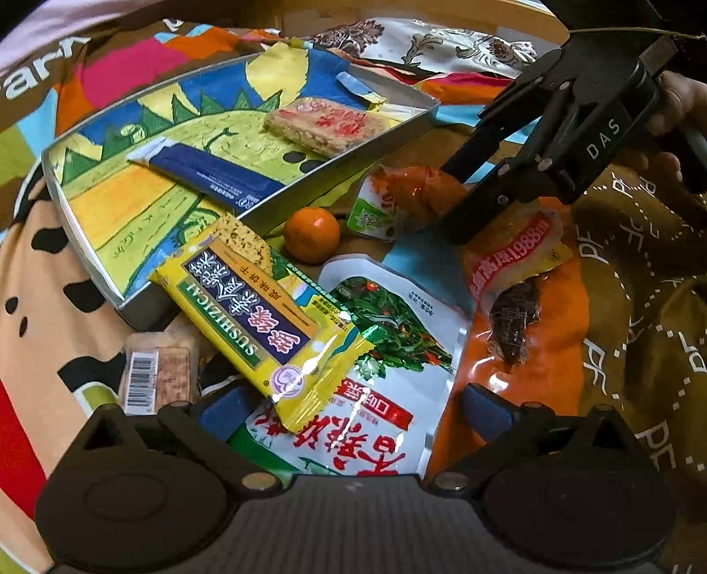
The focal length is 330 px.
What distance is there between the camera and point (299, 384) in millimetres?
120

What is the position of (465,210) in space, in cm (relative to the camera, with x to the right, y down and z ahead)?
(5.1, -4.5, 14.2)

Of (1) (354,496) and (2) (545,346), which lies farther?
(2) (545,346)

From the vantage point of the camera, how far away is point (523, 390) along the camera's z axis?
0.137 m

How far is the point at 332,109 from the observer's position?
0.907 feet

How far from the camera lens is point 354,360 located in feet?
0.428

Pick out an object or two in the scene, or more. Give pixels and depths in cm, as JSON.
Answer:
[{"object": "barcoded bar", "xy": [150, 373], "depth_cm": 11.8}, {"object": "yellow Sushizicai cracker bar", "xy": [261, 318], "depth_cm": 13.0}]

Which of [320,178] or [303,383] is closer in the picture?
[303,383]

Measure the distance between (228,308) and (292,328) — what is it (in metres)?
0.029

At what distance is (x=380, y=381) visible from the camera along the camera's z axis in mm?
130

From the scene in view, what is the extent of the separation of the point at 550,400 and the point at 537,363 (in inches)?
0.81

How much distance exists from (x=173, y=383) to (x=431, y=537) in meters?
0.115

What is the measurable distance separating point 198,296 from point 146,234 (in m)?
0.112

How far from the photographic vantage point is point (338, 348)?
130 mm

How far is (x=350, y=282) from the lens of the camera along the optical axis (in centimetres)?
16.1

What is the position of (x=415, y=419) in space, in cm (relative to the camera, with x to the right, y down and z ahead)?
(2.4, 4.6, 12.8)

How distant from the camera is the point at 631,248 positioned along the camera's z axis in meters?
0.195

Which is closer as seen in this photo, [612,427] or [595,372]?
[612,427]
